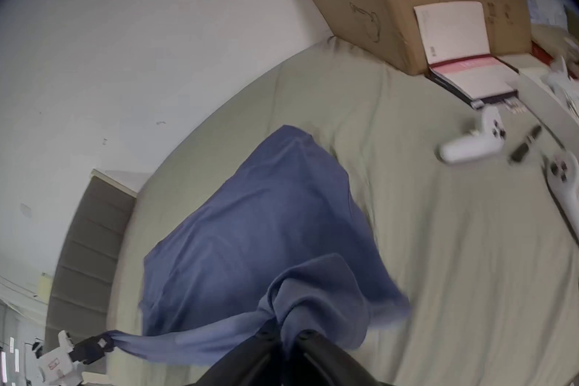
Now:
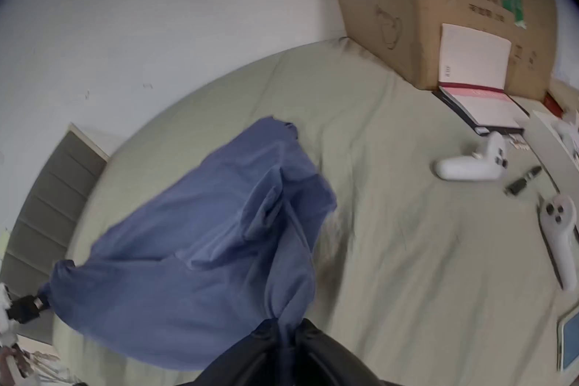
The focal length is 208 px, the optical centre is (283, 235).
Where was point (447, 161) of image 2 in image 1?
[449, 145]
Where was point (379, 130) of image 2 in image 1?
[383, 127]
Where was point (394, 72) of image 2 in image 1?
[387, 64]
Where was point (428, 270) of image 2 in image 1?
[446, 249]
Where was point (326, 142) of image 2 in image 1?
[339, 149]
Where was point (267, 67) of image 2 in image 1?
[267, 82]
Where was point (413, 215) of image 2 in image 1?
[425, 202]
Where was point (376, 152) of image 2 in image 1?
[385, 150]
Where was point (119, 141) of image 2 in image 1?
[144, 178]
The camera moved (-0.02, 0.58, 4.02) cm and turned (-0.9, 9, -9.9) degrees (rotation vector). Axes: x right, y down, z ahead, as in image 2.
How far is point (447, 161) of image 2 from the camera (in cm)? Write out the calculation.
In image 1: (449, 145)
Lens distortion: too large to triangulate
Depth ~ 20.4 cm
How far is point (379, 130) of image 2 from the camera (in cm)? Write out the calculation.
In image 1: (383, 127)
Lens distortion: too large to triangulate
Depth ~ 28.3 cm
